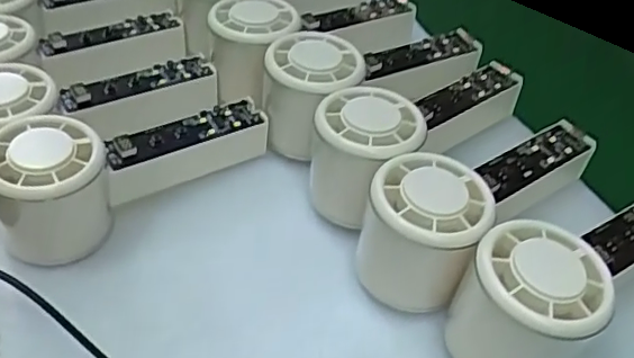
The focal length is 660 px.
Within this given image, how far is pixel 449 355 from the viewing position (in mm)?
303

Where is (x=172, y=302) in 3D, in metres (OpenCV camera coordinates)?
(-0.072, 0.061, 0.329)

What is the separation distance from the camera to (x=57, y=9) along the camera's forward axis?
44.4 cm

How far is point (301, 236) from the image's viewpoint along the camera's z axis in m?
0.354

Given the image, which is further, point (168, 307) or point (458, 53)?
point (458, 53)

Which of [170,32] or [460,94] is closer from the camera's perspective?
[460,94]

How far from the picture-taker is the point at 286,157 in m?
0.399

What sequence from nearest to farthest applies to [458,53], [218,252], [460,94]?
1. [218,252]
2. [460,94]
3. [458,53]

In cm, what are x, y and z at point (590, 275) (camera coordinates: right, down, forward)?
(11.3, 4.0, 27.2)

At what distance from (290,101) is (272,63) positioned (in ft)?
0.080

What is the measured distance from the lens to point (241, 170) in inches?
15.33

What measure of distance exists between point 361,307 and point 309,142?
0.103 metres

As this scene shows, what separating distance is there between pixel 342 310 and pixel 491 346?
77 mm

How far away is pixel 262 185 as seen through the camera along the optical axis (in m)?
0.381

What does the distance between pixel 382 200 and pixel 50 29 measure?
0.833ft

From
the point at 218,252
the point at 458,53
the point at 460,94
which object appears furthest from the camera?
the point at 458,53

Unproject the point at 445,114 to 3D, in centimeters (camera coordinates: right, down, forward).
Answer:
(7.2, -3.6, 36.9)

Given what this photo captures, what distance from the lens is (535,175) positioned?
34.5 centimetres

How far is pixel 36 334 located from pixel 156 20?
0.225 m

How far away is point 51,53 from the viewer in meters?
0.415

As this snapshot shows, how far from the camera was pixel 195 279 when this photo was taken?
0.337 m

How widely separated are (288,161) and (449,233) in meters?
0.139

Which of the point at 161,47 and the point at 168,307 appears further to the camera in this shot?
the point at 161,47
